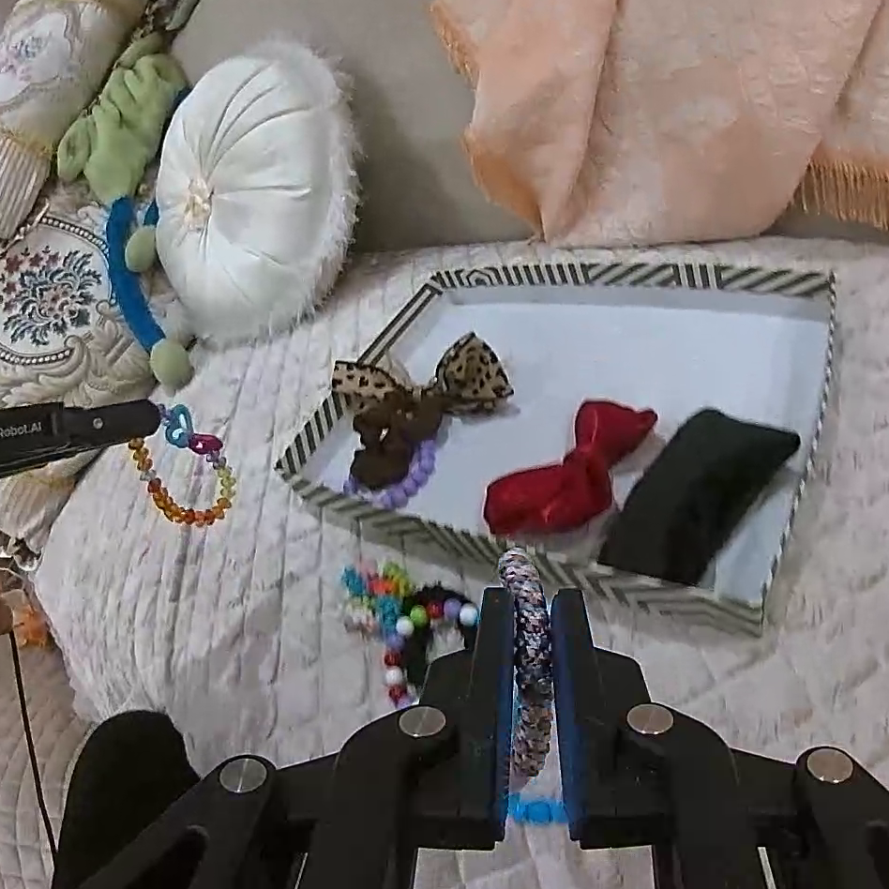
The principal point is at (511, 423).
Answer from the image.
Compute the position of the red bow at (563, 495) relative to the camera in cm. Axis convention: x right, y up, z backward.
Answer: (2.3, -1.8, -29.1)
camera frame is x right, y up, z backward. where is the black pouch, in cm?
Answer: (9.3, 0.0, -25.6)
